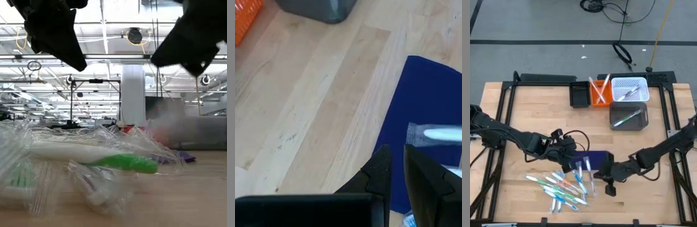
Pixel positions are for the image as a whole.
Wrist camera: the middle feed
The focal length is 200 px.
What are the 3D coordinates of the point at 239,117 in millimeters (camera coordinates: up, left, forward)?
(-6, 141, 289)

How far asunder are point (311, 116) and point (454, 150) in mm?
179

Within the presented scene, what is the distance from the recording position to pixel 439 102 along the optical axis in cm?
24.2

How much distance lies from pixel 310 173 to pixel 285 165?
0.109 feet

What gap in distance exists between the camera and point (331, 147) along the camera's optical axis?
0.820 feet

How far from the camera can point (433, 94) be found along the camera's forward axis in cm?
24.8

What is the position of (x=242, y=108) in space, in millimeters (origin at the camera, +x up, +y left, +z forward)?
(6, 140, 293)

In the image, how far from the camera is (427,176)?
6.7cm

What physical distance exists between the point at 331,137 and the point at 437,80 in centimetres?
15.3

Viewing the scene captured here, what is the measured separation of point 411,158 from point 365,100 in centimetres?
18.3

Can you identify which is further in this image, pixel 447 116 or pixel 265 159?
pixel 265 159

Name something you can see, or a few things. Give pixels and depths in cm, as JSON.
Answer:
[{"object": "blue mat", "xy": [429, 120], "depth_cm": 23.7}]

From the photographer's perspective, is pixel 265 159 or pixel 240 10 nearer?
pixel 265 159

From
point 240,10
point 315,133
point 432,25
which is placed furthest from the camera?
point 240,10

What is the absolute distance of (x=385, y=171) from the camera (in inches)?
2.87

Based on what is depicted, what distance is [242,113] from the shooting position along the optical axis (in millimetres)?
290

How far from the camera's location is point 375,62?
281 mm

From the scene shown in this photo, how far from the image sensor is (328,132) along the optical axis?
0.845 feet
